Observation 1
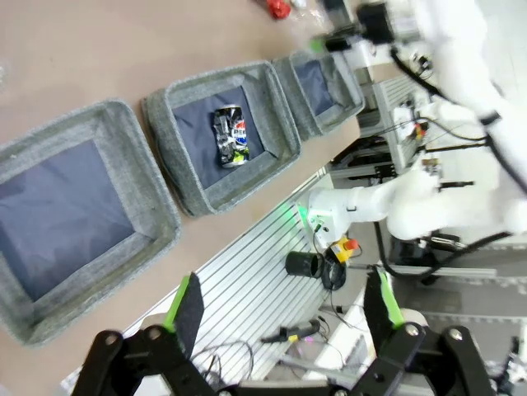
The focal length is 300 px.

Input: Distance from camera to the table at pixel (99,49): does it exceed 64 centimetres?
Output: no
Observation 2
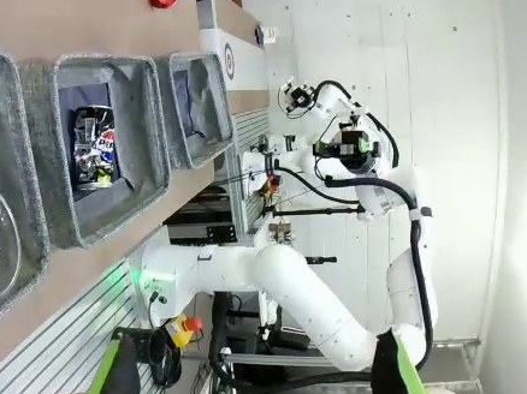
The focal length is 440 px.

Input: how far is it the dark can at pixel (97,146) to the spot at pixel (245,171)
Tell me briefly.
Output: 162.2 centimetres or so.
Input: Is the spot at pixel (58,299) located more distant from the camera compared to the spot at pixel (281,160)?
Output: no
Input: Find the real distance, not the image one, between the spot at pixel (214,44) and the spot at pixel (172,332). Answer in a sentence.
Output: I get 132.3 centimetres.
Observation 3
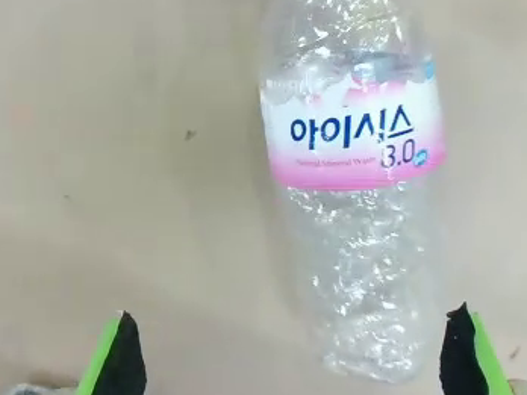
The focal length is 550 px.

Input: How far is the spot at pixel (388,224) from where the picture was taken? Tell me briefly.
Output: 17.0 centimetres, roughly.
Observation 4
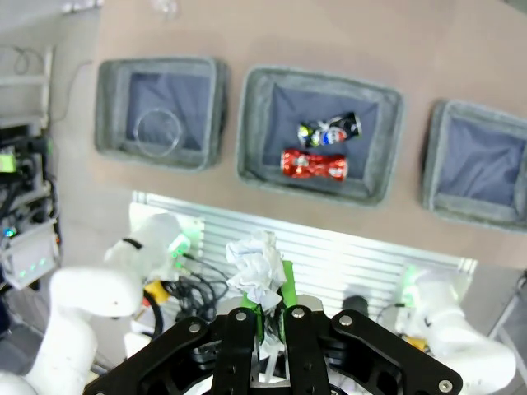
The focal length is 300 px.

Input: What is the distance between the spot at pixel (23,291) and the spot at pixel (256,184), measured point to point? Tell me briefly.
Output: Around 363.0 centimetres.
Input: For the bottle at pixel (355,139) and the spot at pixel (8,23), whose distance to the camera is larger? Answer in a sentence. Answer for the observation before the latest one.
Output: The spot at pixel (8,23) is the more distant one.
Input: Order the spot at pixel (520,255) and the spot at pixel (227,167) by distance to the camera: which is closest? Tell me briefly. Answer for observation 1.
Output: The spot at pixel (227,167), it seems.
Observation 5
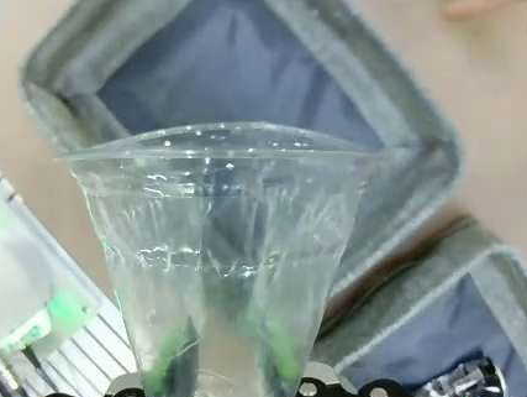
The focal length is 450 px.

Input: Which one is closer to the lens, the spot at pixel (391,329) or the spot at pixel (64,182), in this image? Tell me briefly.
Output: Closer: the spot at pixel (391,329)
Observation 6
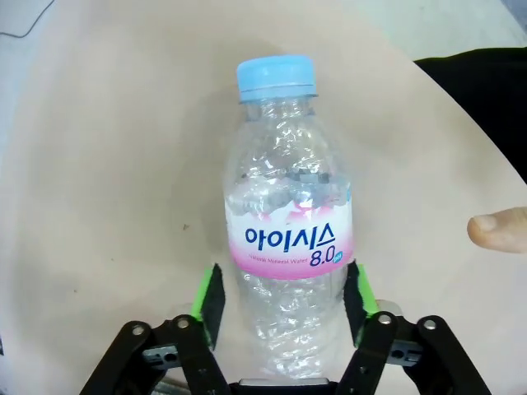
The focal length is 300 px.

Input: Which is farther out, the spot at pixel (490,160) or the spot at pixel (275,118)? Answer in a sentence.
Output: The spot at pixel (490,160) is deeper.
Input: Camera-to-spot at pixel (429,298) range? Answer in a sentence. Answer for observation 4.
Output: Its depth is about 66.9 centimetres.
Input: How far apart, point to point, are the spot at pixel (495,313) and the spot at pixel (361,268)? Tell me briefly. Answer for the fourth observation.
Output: Roughly 152.4 centimetres.
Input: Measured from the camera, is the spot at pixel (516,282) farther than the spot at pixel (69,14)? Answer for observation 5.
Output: yes
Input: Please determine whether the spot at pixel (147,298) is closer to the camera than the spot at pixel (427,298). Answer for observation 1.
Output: yes
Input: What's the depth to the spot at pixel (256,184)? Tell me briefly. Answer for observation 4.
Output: Depth: 55.9 centimetres.
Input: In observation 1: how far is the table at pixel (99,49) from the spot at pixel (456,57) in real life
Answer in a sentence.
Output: The distance is about 60.4 centimetres.
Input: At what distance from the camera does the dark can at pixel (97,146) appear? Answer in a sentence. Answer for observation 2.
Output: It's about 55.5 centimetres away.
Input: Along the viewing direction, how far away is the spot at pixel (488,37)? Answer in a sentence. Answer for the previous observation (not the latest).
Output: It's 37.5 centimetres away.
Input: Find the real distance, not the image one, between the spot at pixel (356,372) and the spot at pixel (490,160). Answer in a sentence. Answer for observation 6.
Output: I get 18.3 centimetres.
